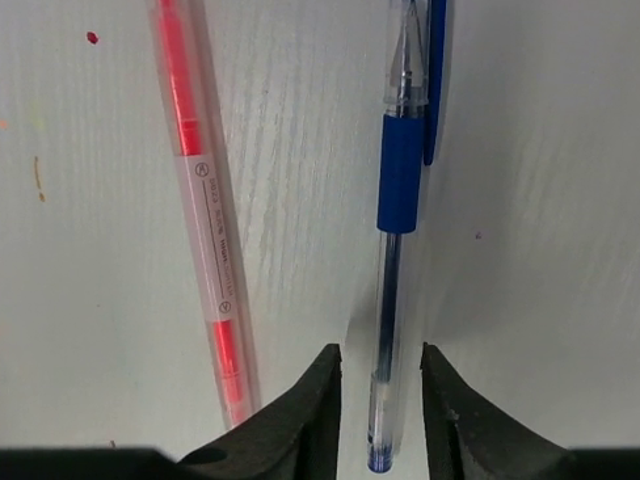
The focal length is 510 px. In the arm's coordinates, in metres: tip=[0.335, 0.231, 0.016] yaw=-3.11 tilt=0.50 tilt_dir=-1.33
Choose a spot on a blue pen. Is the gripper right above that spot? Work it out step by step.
Blue pen: pixel (396, 219)
Where the gripper would land: (383, 342)
Gap right in the image ≈ 0.004 m
Gap up in the image ≈ 0.041 m
Image right, in the arm's axes = (cos(yaw), sin(yaw)) = (cos(-3.11), sin(-3.11)) = (-1.000, -0.032)
Image up, in the arm's axes = (-sin(yaw), cos(yaw)) = (0.032, -1.000)
Move = gap right × image right + gap up × image up = 0.004 × (-1.000, -0.032) + 0.041 × (0.032, -1.000) = (-0.003, -0.041) m
Target = tip + move = (0.335, 0.231) + (-0.003, -0.041) = (0.332, 0.190) m
Length of the move = √((-0.003)² + (-0.041)²) = 0.041 m
Lined up (within 0.02 m)? 0.041 ≥ 0.02, so no
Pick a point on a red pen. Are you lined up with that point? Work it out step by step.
Red pen: pixel (200, 205)
Where the gripper would land: (383, 342)
Gap right in the image ≈ -0.051 m
Gap up in the image ≈ 0.043 m
Image right, in the arm's axes = (cos(yaw), sin(yaw)) = (cos(-3.11), sin(-3.11)) = (-1.000, -0.032)
Image up, in the arm's axes = (-sin(yaw), cos(yaw)) = (0.032, -1.000)
Move = gap right × image right + gap up × image up = -0.051 × (-1.000, -0.032) + 0.043 × (0.032, -1.000) = (0.052, -0.041) m
Target = tip + move = (0.335, 0.231) + (0.052, -0.041) = (0.387, 0.190) m
Length of the move = √(0.052² + (-0.041)²) = 0.066 m
Lined up (within 0.02 m)? 0.066 ≥ 0.02, so no
